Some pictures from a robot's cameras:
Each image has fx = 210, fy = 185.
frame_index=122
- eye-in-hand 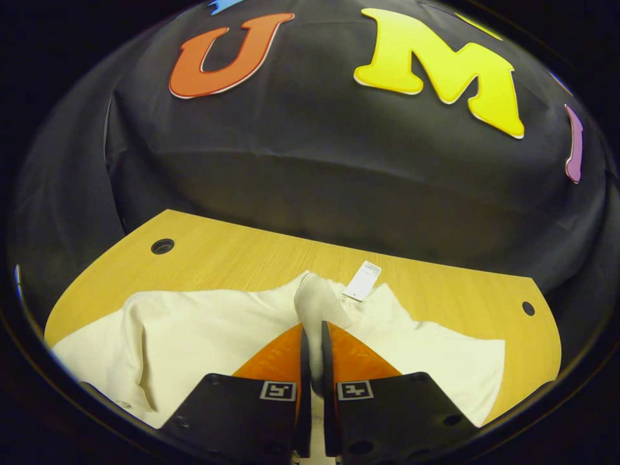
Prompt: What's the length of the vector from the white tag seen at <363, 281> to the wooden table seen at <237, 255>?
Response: They're about 24.0 cm apart.

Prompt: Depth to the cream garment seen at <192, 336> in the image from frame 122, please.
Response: The depth is 20.8 cm.

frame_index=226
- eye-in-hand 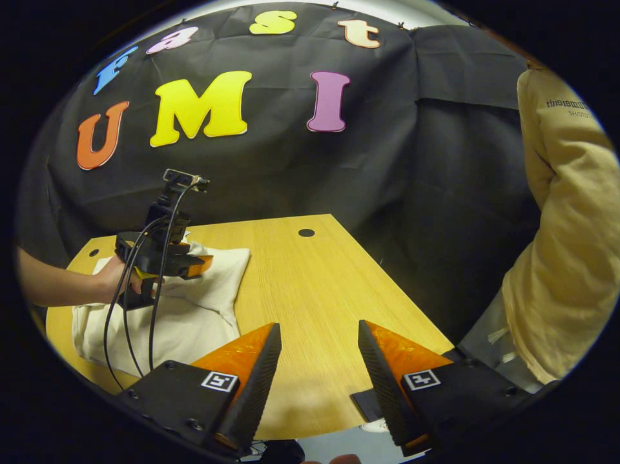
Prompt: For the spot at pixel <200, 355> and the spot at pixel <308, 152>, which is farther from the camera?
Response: My answer is the spot at pixel <308, 152>.

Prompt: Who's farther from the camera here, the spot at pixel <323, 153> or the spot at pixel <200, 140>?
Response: The spot at pixel <323, 153> is further away.

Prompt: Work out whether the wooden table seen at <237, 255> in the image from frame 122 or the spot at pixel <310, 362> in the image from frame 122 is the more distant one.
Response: The wooden table seen at <237, 255> in the image from frame 122 sits farther back.

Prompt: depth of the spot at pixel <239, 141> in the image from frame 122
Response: I'd estimate 37.7 cm.

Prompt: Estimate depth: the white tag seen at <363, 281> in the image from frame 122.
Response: Estimated at 34.4 cm.

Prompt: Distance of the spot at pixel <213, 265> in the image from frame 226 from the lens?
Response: I'd estimate 48.5 cm.

